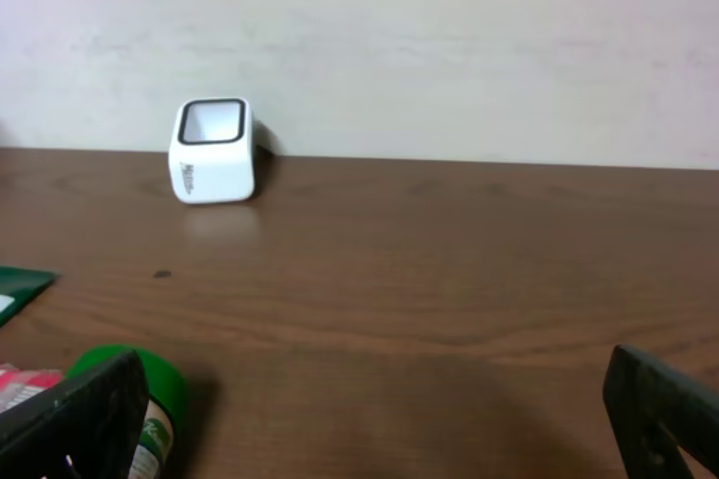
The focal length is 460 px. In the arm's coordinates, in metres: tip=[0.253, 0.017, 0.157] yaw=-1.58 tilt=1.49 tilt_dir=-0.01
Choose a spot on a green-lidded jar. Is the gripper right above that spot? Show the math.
Green-lidded jar: pixel (166, 384)
Where the gripper would land: below the picture
Error right in the picture ≈ -0.111 m
Error up in the picture ≈ 0.100 m
Picture right, in the arm's axes = (cos(yaw), sin(yaw)) = (cos(-1.58), sin(-1.58)) = (-0.009, -1.000)
Picture up, in the arm's axes = (-sin(yaw), cos(yaw)) = (1.000, -0.009)
Move = error right * picture right + error up * picture up = -0.111 * (-0.009, -1.000) + 0.100 * (1.000, -0.009) = (0.101, 0.110) m
Goal = tip + move = (0.253, 0.017) + (0.101, 0.110) = (0.354, 0.127) m
Length of the move = sqrt(0.101^2 + 0.110^2) = 0.149 m
Lined up (within 0.02 m)? 0.149 >= 0.02, so no
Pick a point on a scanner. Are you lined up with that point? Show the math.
Scanner: pixel (215, 148)
Where the gripper would land: below the picture
Error right in the picture ≈ -0.169 m
Error up in the picture ≈ 0.395 m
Picture right, in the arm's axes = (cos(yaw), sin(yaw)) = (cos(-1.58), sin(-1.58)) = (-0.009, -1.000)
Picture up, in the arm's axes = (-sin(yaw), cos(yaw)) = (1.000, -0.009)
Move = error right * picture right + error up * picture up = -0.169 * (-0.009, -1.000) + 0.395 * (1.000, -0.009) = (0.397, 0.165) m
Goal = tip + move = (0.253, 0.017) + (0.397, 0.165) = (0.650, 0.182) m
Length of the move = sqrt(0.397^2 + 0.165^2) = 0.430 m
Lined up (within 0.02 m)? 0.430 >= 0.02, so no
